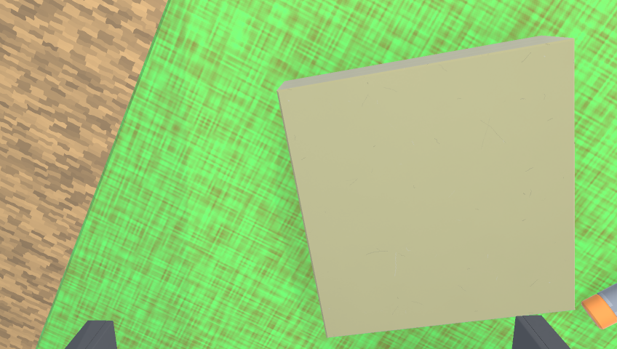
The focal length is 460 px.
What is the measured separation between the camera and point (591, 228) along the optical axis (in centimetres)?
25.2

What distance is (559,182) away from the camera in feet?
0.687

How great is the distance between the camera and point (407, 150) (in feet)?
0.685

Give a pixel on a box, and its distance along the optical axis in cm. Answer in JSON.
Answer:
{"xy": [438, 185], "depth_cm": 21.3}

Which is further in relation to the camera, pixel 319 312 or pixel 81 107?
pixel 81 107

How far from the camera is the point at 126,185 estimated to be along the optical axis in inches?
10.23

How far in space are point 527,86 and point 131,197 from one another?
0.692ft

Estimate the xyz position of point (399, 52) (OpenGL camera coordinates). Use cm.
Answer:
(4.5, 6.0, -22.8)

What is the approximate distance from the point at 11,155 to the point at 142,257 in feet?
3.942

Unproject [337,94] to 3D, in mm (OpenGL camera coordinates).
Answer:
(13, 35, -203)

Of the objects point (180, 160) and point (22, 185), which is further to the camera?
point (22, 185)

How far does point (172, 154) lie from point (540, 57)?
186mm

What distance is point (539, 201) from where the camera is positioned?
0.213 meters

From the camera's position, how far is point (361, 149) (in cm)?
21.0

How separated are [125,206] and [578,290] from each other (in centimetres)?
26.4

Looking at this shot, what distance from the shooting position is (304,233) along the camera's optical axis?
26.3cm

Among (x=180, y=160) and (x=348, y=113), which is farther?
(x=180, y=160)

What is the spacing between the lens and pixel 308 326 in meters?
0.283
